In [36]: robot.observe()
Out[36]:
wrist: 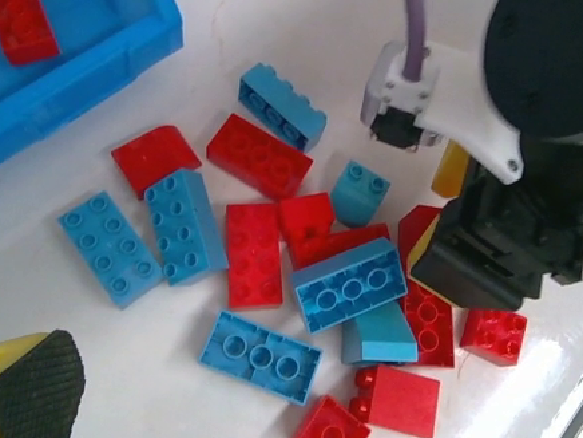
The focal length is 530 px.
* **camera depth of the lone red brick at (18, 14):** 0.346 m
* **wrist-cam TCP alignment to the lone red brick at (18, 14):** Left: 0.208 m, up: 0.011 m
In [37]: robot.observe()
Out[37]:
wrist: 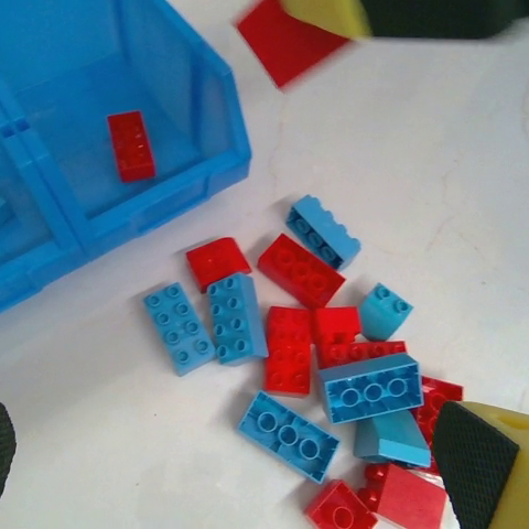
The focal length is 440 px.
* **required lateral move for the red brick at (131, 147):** Left
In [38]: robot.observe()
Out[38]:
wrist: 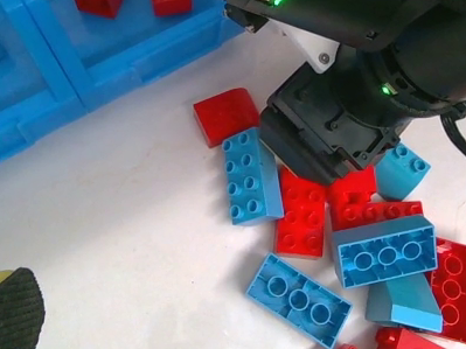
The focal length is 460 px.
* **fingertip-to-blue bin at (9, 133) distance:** 0.254 m
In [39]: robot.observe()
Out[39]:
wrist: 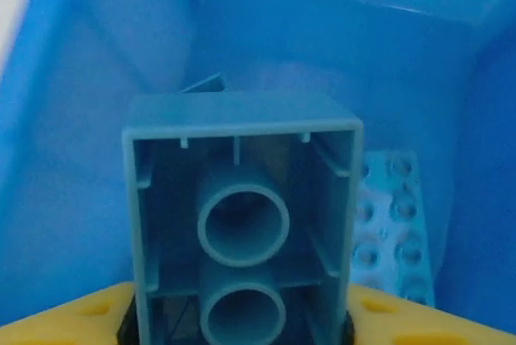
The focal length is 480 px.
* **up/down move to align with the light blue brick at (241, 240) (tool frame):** Up: 0.023 m
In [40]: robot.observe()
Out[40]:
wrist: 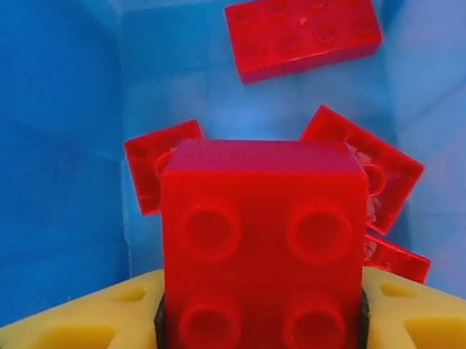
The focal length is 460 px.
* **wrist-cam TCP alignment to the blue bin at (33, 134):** Left: 0.070 m, up: 0.008 m
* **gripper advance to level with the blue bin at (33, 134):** 0.055 m
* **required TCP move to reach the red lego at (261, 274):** Left: 0.001 m, up: 0.019 m, back: 0.015 m
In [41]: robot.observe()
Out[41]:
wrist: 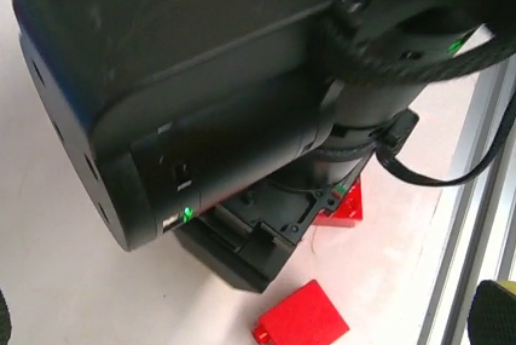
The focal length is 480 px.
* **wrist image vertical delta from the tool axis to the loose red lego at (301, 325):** Down: 0.129 m
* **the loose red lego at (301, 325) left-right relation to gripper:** Right
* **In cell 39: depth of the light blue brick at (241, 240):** 0.076 m
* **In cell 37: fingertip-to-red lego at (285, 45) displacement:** Right: 0.023 m, up: 0.076 m, forward: 0.103 m
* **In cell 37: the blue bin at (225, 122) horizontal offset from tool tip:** Right: 0.005 m
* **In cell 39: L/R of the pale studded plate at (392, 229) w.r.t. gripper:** Right
